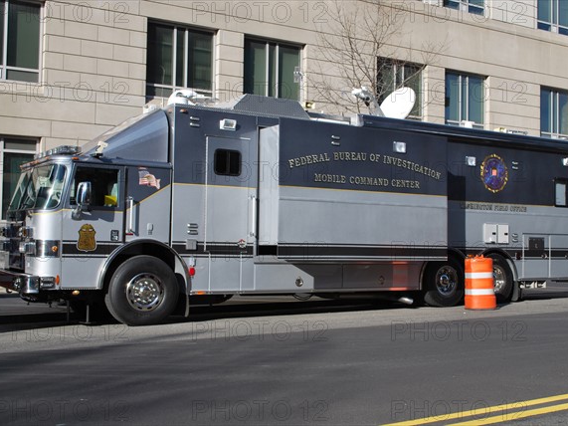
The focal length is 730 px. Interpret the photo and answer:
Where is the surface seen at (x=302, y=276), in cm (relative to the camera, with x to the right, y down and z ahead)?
(33, 111, 1272)

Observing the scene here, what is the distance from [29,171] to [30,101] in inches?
319

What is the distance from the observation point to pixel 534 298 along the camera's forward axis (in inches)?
693

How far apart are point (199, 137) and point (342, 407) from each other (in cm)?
657

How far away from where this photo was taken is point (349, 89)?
24437 millimetres

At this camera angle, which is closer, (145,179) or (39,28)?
(145,179)

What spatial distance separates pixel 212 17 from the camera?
22.0 metres

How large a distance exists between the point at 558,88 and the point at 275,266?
22.3m

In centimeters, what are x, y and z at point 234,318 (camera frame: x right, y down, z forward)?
(-88, 186, 1289)

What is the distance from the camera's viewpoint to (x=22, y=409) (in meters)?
6.17

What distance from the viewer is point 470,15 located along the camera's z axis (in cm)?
2757

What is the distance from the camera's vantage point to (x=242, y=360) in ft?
27.7

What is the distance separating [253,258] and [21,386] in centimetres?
568

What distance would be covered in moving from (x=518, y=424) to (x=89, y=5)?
1766cm

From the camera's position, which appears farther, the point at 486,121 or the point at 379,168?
the point at 486,121

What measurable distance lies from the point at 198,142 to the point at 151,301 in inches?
105

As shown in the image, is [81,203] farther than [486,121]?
No

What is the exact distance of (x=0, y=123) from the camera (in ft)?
62.7

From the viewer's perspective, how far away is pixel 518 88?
95.5ft

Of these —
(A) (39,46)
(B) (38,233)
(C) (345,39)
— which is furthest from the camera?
(C) (345,39)

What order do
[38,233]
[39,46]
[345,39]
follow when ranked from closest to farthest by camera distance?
[38,233]
[39,46]
[345,39]

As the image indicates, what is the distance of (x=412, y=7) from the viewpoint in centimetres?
2578

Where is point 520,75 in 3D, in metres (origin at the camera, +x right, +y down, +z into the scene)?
(9.52, -5.54, 29.10)
